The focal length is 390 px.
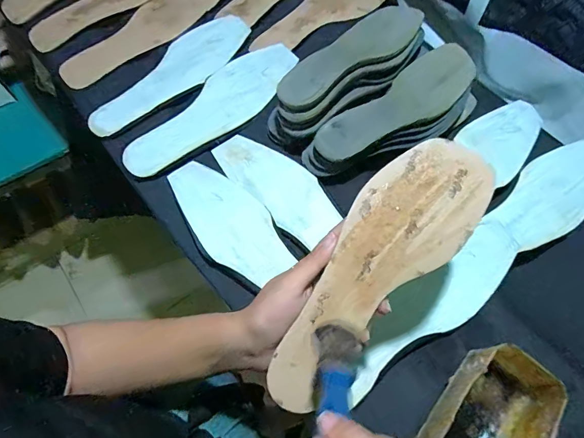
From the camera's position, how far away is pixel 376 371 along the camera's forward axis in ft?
1.275

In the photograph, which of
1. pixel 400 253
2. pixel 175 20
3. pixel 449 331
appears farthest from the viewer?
pixel 175 20

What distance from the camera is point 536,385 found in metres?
0.353

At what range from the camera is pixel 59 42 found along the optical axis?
595mm

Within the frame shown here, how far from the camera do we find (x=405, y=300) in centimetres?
41.3

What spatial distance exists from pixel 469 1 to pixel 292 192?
1.645ft

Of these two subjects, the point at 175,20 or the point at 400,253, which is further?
the point at 175,20

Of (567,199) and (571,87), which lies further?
(571,87)

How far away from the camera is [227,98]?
20.97 inches

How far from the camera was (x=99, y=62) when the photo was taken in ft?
1.785

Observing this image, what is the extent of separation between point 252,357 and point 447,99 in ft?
1.310

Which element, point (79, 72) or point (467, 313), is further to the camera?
point (79, 72)

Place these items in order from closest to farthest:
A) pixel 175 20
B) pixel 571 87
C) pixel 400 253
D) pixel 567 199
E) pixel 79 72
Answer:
pixel 400 253, pixel 567 199, pixel 79 72, pixel 175 20, pixel 571 87

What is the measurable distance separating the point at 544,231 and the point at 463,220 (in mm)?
228

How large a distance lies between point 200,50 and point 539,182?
491mm

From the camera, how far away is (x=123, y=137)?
0.508 m

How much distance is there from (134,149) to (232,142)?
127 millimetres

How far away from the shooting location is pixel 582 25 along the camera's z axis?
1.932ft

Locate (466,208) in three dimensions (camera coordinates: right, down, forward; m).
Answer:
(0.134, -0.008, 0.299)

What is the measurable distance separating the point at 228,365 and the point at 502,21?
699 mm

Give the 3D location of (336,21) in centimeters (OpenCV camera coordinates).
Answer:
(7.0, -30.8, 60.3)

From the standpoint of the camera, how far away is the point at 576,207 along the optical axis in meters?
0.474

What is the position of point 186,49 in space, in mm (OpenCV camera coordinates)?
(-156, -250, 571)
